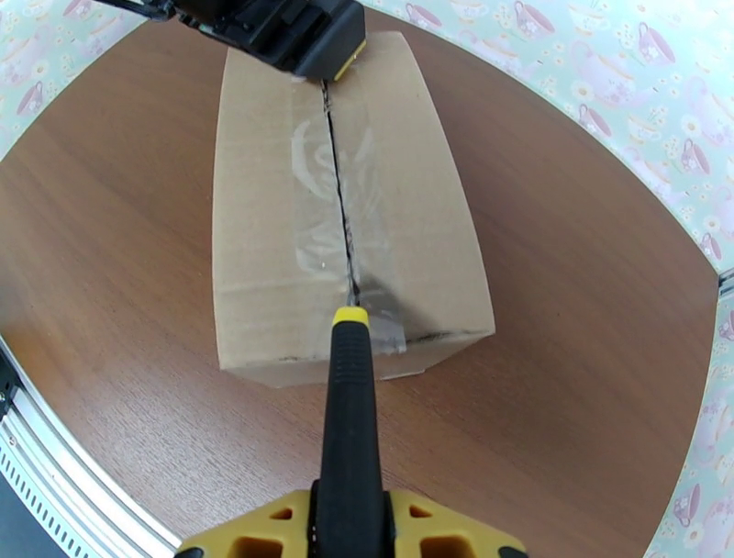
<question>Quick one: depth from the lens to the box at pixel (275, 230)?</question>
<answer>17.7 cm</answer>
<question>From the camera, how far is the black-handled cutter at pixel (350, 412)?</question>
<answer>8.9 cm</answer>
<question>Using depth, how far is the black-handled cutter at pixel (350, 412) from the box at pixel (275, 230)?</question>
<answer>11.3 cm</answer>
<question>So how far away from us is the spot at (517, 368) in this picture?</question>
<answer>34.3 cm</answer>
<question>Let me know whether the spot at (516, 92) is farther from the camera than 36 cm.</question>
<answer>yes</answer>
